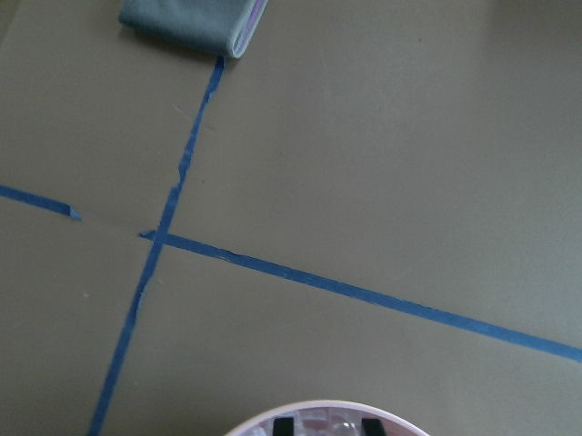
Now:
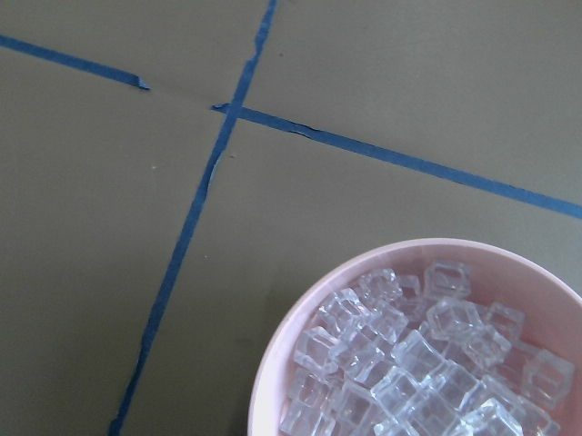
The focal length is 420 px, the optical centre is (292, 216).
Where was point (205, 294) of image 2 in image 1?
[134, 420]
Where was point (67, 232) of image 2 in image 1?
[5, 362]
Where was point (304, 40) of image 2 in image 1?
[225, 166]
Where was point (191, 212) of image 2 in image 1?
[121, 339]
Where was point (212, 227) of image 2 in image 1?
[140, 353]
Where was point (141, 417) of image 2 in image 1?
out of view
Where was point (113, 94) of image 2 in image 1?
[46, 225]
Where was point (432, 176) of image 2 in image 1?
[347, 296]
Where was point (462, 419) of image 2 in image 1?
out of view
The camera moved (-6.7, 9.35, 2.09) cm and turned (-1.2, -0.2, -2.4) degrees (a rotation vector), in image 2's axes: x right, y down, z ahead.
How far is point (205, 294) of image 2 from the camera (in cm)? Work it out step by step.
Same point in image 1: (134, 420)
Lens distortion: small
Without the rotation = (134, 420) rotated by (1.2, 0.2, 2.4) degrees = (129, 402)
Shift in y = 402 - 294 = 108 px
Pixels from centre = 402 - 216 = 186 px
Depth = (focal length × move down - pixels from centre × move ahead) / shift = (420 × 9.35 - 186 × 2.09) / 108 = (3927 - 388.74) / 108 = 3538.26 / 108 = 32.8 cm
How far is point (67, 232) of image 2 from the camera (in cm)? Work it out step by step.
Same point in image 1: (5, 362)
Lens distortion: small
Without the rotation = (5, 362) rotated by (1.2, 0.2, 2.4) degrees = (3, 340)
Shift in y = 340 - 232 = 108 px
Pixels from centre = 340 - 216 = 124 px
Depth = (focal length × move down - pixels from centre × move ahead) / shift = (420 × 9.35 - 124 × 2.09) / 108 = (3927 - 259.16) / 108 = 3667.84 / 108 = 34.0 cm
